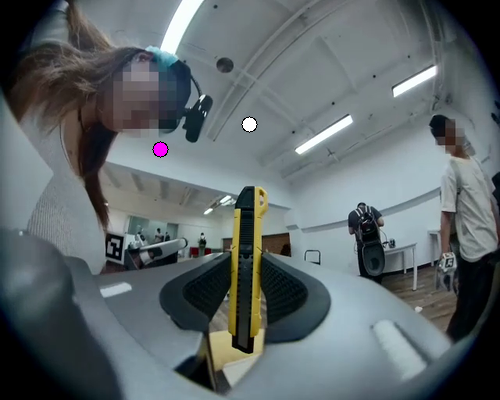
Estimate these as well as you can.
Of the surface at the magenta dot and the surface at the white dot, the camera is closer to the surface at the magenta dot.
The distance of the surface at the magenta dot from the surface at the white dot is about 1.74m.
